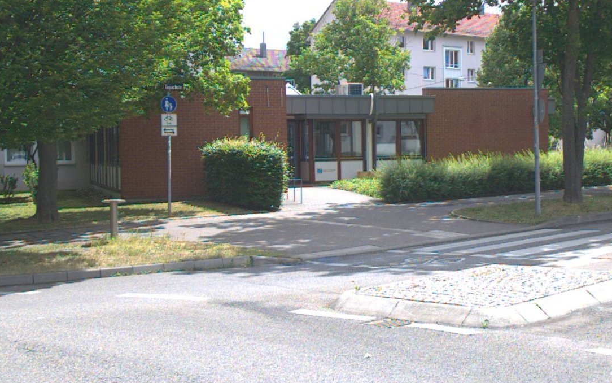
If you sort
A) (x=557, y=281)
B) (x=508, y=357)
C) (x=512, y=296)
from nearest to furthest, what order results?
(x=508, y=357) → (x=512, y=296) → (x=557, y=281)

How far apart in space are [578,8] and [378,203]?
26.2 ft

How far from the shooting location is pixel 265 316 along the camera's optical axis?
10.3 m

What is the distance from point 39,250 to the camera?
18.2 m

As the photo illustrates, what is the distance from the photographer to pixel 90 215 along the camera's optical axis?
26027 millimetres

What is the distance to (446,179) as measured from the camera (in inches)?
1105

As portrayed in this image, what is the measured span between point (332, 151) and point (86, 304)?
27038mm

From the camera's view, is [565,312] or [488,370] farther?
[565,312]

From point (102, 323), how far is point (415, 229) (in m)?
10.8

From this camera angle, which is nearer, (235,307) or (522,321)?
(522,321)

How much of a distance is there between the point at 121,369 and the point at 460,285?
15.0ft

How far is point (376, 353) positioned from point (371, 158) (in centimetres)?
2788

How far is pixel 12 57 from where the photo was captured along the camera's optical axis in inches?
632

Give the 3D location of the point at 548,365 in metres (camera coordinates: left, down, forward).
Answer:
(-1.84, 1.26, 6.88)

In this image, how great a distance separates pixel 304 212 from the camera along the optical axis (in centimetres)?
2432

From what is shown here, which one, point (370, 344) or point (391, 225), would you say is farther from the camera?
point (391, 225)

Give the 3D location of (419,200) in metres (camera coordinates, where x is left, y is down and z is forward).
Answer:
(-3.43, 0.28, 27.46)

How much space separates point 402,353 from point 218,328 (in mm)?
2581

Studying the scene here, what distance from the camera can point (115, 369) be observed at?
24.8ft

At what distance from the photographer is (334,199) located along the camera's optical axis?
28375 millimetres

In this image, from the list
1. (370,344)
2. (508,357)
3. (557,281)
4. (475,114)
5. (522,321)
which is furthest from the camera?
(475,114)

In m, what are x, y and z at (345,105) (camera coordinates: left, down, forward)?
(-1.49, -3.10, 34.25)

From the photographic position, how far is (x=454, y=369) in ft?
22.9
